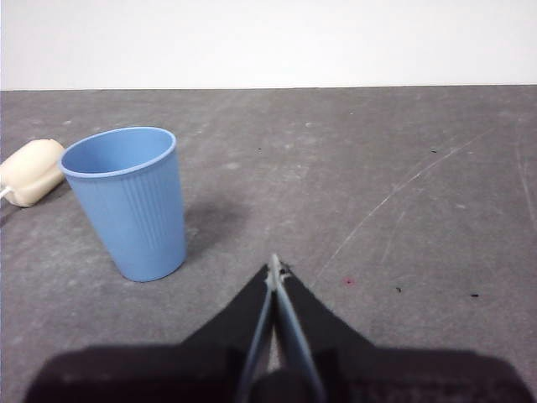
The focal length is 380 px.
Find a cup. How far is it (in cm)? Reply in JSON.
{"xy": [128, 201], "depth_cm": 25.9}
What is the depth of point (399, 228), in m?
0.345
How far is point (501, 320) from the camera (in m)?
0.255
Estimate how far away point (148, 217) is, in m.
0.275
